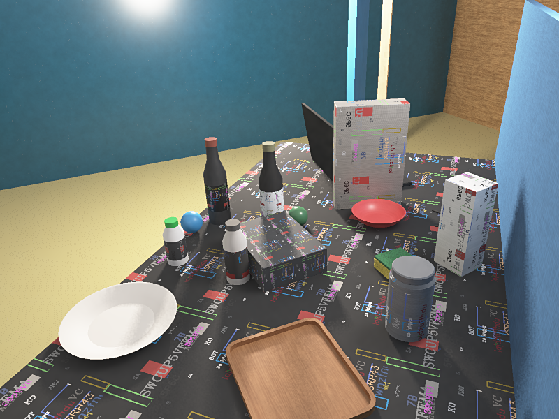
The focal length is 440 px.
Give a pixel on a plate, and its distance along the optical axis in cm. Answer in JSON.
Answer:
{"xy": [117, 320], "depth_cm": 85.7}

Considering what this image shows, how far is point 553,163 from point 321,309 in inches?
18.46

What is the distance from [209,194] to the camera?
114.9 centimetres

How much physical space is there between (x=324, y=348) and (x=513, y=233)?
17.98 inches

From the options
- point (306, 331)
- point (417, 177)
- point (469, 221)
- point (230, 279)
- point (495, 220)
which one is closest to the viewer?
point (306, 331)

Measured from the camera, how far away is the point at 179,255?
1.010 meters

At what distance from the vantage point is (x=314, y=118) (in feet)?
4.550

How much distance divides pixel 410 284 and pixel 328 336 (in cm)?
17.5

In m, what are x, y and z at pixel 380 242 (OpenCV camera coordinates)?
(0.245, 0.081, 1.072)

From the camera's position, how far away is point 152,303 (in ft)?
2.930

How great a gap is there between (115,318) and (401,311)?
21.32 inches

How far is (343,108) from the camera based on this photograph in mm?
1104

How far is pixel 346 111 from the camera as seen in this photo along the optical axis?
1.108 m

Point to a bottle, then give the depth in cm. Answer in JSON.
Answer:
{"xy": [216, 185], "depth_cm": 113.2}

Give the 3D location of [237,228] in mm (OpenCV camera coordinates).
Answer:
(-85, 38, 900)

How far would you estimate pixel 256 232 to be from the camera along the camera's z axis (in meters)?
1.020

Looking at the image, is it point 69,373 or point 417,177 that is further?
point 417,177

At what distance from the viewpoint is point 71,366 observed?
2.506 feet

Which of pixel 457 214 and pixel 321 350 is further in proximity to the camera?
pixel 457 214
